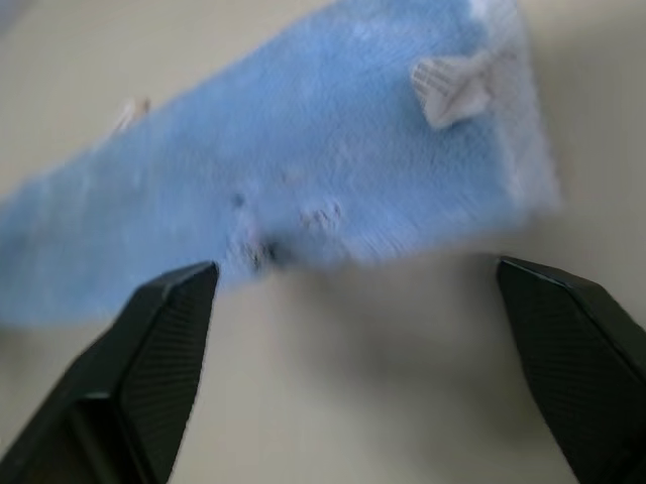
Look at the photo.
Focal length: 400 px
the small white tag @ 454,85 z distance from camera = 9.4 cm
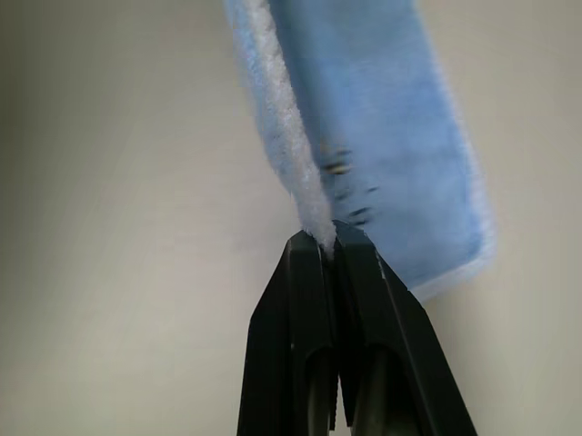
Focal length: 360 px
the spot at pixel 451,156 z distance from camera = 23.6 cm
